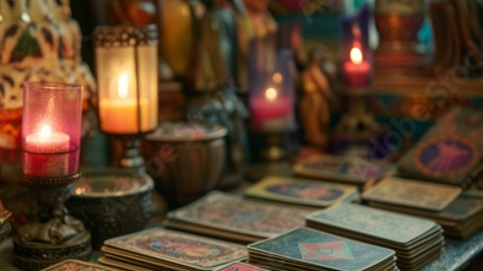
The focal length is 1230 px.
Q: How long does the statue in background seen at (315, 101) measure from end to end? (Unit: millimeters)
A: My estimate is 114mm.
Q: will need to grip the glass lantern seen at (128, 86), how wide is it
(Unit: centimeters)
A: The glass lantern seen at (128, 86): about 5.4cm.
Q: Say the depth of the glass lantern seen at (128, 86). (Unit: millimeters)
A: 1123mm or so.
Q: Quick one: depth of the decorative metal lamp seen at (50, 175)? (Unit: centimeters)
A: About 100.0cm.
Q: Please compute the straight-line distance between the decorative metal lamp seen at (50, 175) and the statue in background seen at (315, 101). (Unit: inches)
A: About 19.8in, straight-line.
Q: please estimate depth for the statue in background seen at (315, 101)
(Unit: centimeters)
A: About 142.3cm from the camera.
